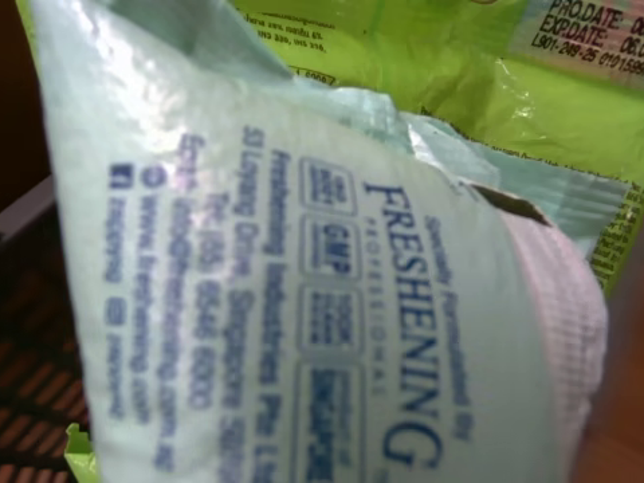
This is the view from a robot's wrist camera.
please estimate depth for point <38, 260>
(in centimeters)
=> 24.5 cm
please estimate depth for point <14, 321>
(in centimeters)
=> 25.3 cm
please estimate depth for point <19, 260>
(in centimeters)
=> 23.5 cm
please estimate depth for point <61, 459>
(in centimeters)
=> 34.8 cm
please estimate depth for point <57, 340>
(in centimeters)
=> 28.9 cm
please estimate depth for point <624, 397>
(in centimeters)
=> 46.7 cm
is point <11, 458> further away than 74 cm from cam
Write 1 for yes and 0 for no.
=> 0
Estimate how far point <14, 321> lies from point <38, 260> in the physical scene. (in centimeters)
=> 4.2 cm
